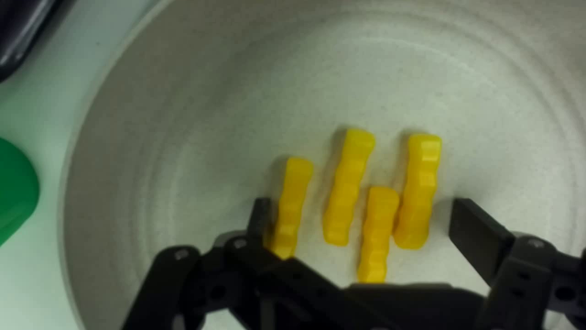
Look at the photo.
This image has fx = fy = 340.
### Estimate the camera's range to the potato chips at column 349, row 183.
Roughly 15.4 centimeters

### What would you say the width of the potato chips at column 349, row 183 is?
Roughly 1.3 centimeters

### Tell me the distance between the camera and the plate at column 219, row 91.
Roughly 14.4 centimeters

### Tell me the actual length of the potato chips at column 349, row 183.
Roughly 5.6 centimeters

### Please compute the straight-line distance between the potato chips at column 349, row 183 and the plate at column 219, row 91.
Roughly 7.0 centimeters

